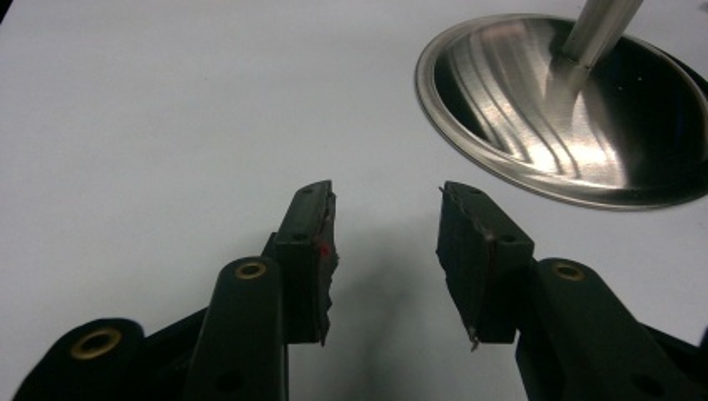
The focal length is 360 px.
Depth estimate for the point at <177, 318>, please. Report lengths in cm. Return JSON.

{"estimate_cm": 11.2}

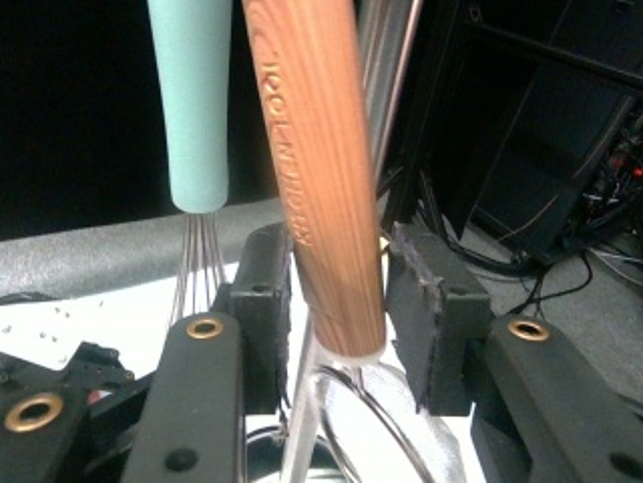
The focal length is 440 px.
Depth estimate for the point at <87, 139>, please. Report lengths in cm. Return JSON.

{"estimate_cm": 108.6}

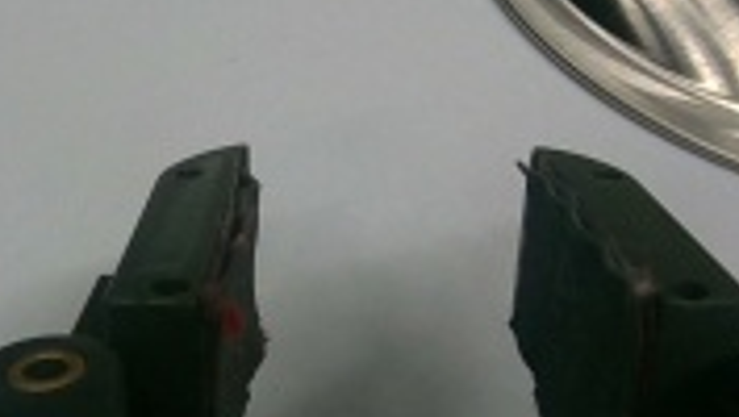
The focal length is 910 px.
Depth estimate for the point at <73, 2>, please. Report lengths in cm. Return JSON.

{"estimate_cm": 16.2}

